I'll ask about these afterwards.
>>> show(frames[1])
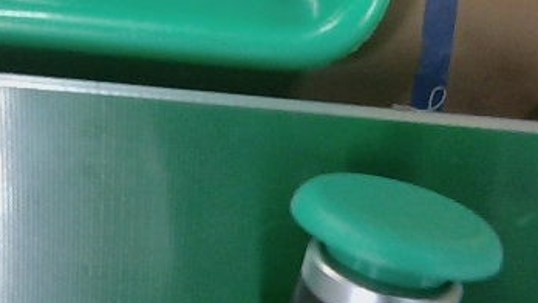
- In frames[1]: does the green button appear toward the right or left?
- right
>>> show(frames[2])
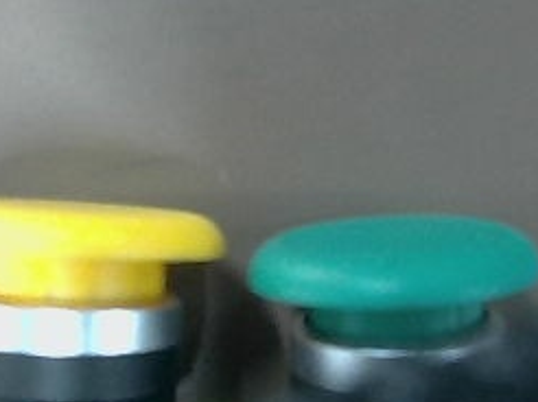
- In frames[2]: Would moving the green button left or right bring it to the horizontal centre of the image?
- left
